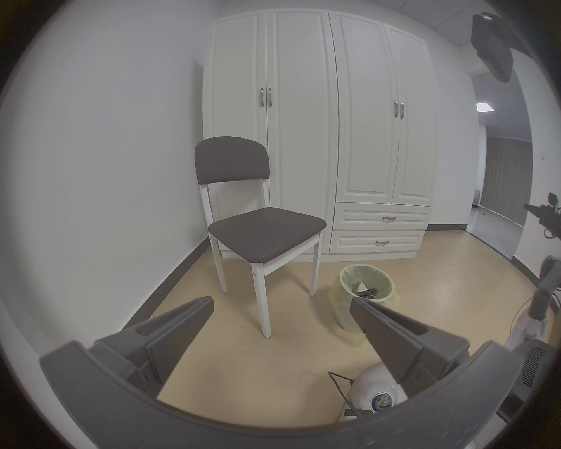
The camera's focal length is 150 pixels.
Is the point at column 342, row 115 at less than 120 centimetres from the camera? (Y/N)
Y
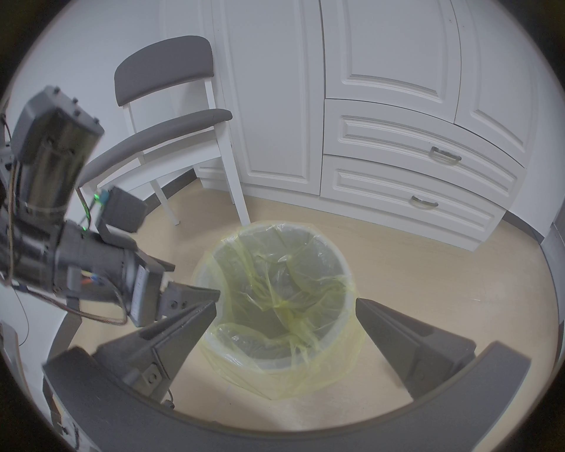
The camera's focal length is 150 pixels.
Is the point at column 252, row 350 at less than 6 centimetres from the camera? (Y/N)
N
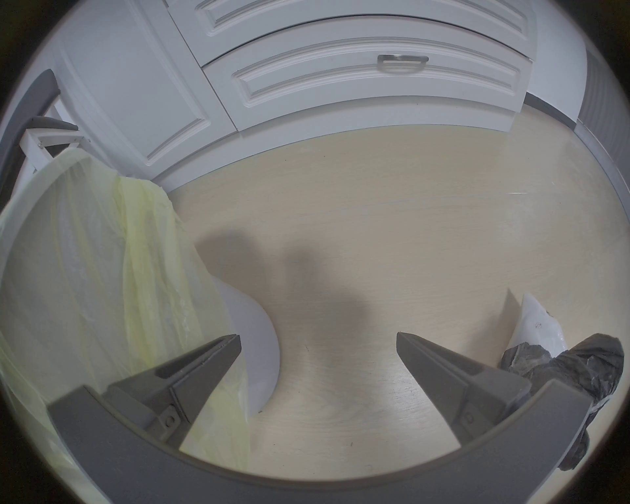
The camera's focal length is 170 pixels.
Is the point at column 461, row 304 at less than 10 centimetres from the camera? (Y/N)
N
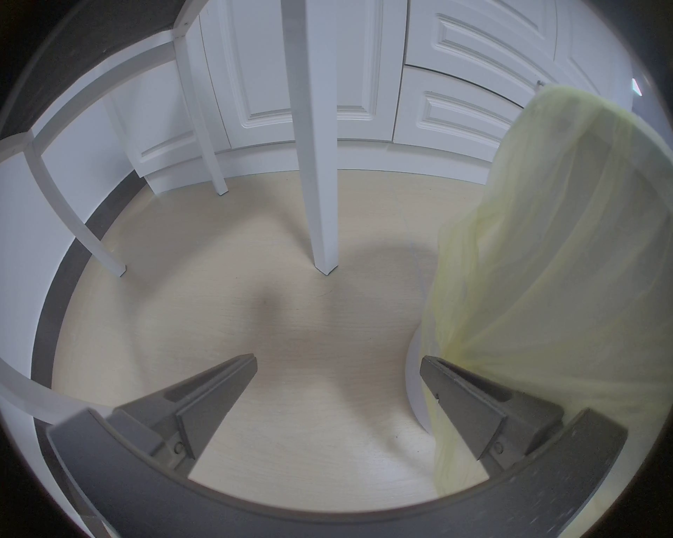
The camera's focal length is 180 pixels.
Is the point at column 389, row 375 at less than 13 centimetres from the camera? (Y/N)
N
